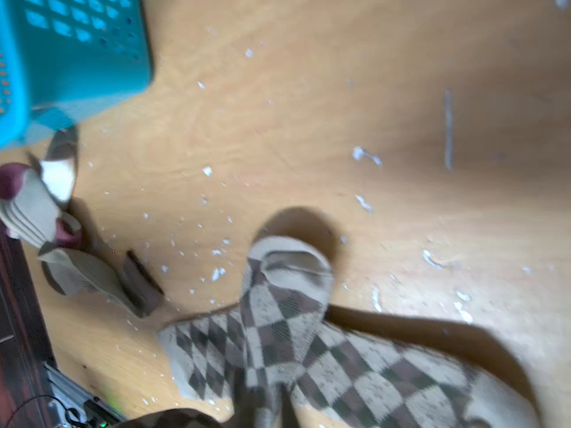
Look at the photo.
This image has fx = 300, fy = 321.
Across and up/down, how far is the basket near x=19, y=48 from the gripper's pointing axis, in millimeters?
left by 116 mm, up by 98 mm
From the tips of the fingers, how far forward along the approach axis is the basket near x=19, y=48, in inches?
4.0 in
